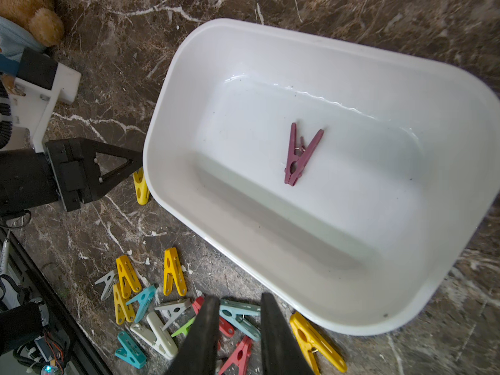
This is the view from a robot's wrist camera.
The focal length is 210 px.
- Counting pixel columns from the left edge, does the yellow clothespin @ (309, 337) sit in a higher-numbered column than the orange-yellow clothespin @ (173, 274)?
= yes
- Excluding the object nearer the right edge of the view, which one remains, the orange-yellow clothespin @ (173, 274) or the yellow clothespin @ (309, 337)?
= the orange-yellow clothespin
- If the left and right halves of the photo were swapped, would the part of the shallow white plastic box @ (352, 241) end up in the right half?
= no
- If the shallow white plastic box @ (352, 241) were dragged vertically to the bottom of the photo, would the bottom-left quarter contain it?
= no
